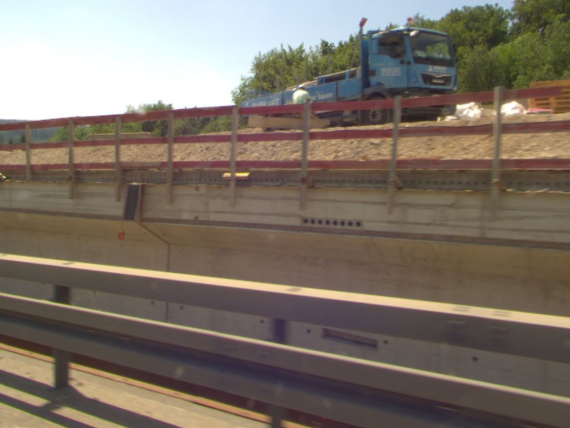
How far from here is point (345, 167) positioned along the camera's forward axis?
30.3 feet

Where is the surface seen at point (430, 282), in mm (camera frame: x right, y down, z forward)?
(2726, 1232, 9890)

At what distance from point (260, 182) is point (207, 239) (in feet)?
7.13

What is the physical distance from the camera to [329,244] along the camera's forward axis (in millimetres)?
9898

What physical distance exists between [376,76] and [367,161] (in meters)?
5.94

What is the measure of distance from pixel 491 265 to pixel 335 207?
9.16 ft

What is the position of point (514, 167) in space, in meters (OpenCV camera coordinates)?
(3.50, -0.69, 8.01)

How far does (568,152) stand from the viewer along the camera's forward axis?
8409 mm

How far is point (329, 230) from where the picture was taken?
9.58 meters

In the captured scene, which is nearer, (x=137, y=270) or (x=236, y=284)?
(x=236, y=284)

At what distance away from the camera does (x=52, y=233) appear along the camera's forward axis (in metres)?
15.0

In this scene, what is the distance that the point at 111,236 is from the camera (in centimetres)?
1353

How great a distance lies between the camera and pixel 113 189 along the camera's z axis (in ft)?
39.7

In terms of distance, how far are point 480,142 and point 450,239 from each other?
2142 mm

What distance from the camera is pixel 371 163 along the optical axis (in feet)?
29.7

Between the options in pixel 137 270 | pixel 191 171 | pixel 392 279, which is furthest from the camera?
pixel 137 270

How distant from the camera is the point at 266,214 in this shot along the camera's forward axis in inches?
400

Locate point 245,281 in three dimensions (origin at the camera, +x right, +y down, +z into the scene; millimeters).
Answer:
(-932, 1496, 11804)

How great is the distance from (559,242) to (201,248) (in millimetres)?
7593

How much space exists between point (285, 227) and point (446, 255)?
2993mm

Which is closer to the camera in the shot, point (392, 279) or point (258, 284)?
point (392, 279)

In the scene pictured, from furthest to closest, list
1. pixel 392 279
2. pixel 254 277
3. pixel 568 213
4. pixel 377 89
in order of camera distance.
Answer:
pixel 377 89, pixel 254 277, pixel 392 279, pixel 568 213
